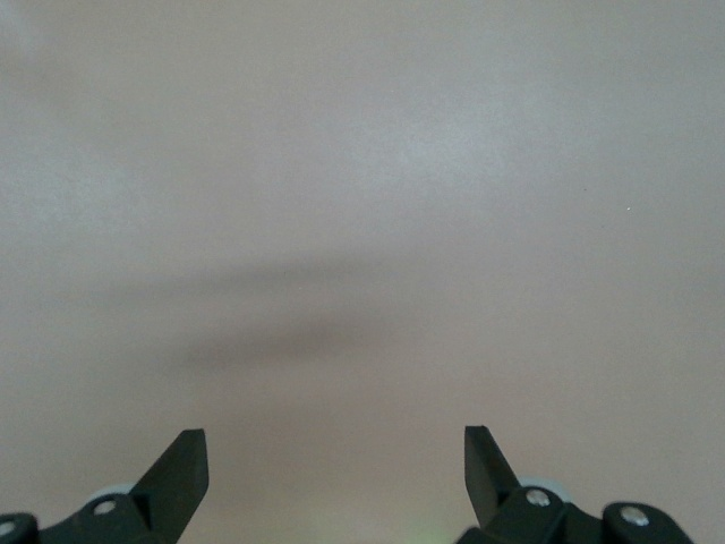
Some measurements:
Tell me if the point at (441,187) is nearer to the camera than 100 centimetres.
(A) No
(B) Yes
B
